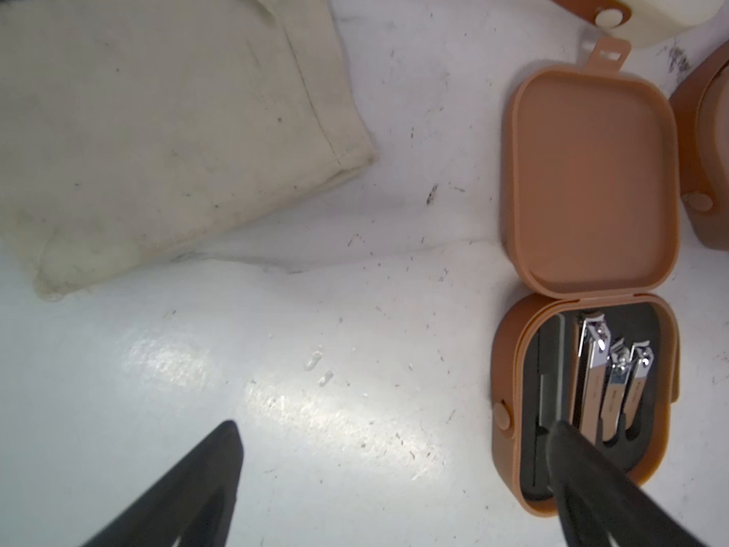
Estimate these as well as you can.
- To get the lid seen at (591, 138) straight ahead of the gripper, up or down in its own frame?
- up
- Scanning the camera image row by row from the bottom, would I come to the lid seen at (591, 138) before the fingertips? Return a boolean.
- false
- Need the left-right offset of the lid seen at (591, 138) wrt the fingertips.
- right: 10.2 cm
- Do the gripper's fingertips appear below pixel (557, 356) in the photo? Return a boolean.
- true
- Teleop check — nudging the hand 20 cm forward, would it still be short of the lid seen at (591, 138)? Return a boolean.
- false
